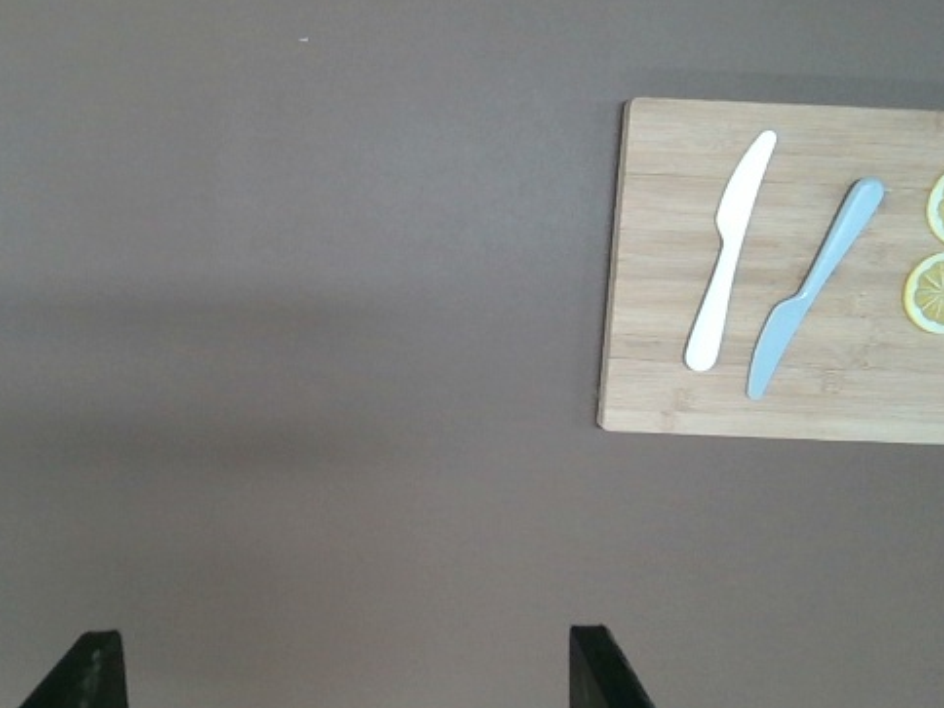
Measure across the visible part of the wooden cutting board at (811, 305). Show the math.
True size ≈ 24.0 cm
Endpoints: (805, 438), (821, 105)
Apparent size = √((821 - 805)² + (438 - 105)²) = 333 px
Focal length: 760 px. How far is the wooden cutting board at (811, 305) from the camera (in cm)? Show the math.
Depth = focal length · true size / apparent size = 760 · 24.0 / 333 = 54.8 cm
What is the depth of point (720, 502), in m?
0.581
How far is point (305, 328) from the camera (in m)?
0.560
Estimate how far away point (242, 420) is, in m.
0.571
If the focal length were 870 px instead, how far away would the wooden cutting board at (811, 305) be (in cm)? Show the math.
Depth = focal length · true size / apparent size = 870 · 24.0 / 333 = 62.7 cm
